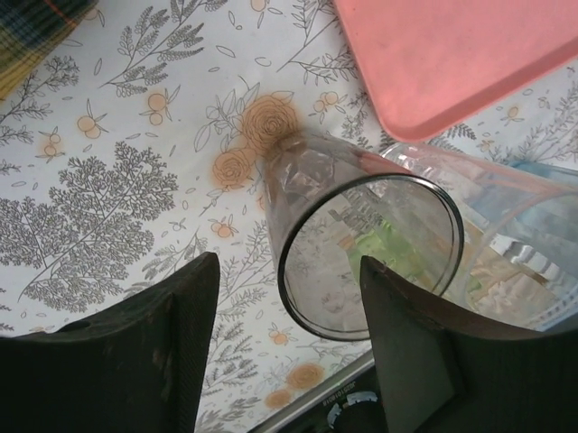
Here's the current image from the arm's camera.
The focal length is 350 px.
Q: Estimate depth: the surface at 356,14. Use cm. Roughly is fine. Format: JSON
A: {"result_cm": 23}
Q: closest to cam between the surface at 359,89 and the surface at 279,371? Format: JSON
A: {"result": "surface at 359,89"}
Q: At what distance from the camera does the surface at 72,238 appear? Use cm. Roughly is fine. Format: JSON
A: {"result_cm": 26}
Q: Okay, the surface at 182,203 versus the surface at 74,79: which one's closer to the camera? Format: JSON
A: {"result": "surface at 74,79"}
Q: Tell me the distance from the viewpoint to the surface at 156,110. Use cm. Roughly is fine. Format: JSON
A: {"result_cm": 23}
